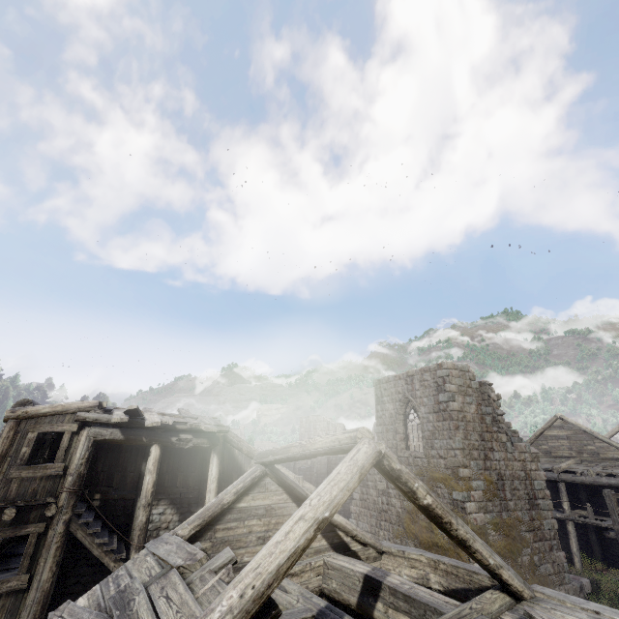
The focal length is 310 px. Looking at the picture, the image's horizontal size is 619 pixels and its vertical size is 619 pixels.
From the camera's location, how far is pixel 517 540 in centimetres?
1370

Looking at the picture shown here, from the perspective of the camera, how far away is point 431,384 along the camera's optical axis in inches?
637

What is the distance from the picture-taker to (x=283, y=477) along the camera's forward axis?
929 cm

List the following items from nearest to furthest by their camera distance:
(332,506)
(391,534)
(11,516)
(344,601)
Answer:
(332,506), (344,601), (11,516), (391,534)

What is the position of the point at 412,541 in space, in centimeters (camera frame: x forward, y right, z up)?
(1524, 507, -1141)

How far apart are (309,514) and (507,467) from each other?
1503cm

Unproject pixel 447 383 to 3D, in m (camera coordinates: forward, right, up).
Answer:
(15.34, 6.83, -3.67)

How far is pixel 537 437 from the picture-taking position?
2431cm

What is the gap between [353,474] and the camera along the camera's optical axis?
5.08m

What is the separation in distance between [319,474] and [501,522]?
27.0m

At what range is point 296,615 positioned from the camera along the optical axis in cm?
583

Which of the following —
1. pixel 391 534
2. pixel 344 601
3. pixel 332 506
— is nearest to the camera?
pixel 332 506

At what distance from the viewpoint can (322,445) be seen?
21.9ft

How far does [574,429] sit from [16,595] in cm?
3049

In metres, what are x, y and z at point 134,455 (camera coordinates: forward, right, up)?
(12.77, -7.20, -6.00)

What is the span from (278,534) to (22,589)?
10.1 m

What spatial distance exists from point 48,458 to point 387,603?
1832cm

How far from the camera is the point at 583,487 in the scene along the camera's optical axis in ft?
68.0

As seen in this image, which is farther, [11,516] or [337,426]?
[337,426]

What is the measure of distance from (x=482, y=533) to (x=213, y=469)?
37.7 feet

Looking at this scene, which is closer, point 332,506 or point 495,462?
point 332,506

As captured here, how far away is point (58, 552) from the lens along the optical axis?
920cm

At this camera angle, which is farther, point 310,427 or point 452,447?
point 310,427
